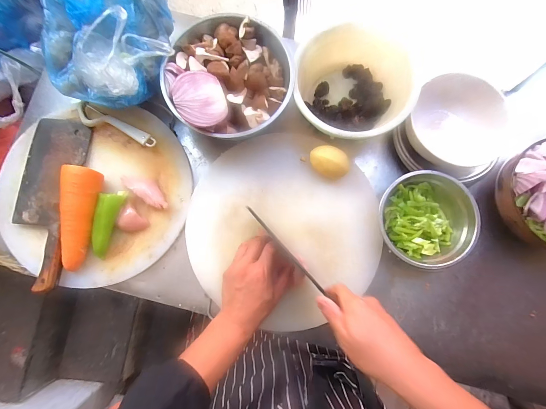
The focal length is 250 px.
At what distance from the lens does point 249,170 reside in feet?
1.673

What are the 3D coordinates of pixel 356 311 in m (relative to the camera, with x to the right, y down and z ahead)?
(0.112, 0.144, 0.346)

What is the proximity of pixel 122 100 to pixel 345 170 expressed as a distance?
41.6 centimetres

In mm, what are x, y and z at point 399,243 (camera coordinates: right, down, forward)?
(235, 73, 479)

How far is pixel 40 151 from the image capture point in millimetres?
501

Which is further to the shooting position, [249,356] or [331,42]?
[249,356]

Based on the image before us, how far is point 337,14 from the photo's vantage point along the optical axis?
646mm

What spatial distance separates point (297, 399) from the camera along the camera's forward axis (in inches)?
15.07

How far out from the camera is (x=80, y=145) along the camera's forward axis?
506 mm

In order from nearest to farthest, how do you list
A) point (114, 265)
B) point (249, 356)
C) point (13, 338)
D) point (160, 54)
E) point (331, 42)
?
point (160, 54), point (114, 265), point (331, 42), point (249, 356), point (13, 338)

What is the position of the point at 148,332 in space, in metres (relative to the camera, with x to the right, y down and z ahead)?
(-0.587, 0.599, 1.182)

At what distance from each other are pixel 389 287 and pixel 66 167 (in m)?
0.627

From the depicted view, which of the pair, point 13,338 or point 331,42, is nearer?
point 331,42

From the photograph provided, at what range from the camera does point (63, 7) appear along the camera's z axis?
0.438 m

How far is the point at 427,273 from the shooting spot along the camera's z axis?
481 mm

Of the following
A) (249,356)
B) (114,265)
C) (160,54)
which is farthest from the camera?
(249,356)

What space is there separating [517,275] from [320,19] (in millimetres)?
718

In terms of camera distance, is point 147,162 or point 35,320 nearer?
point 147,162

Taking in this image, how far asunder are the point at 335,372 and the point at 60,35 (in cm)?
79.6

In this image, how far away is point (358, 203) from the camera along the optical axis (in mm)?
505

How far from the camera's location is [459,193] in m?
0.461

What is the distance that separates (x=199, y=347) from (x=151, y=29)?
535mm

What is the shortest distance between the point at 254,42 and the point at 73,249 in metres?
0.498
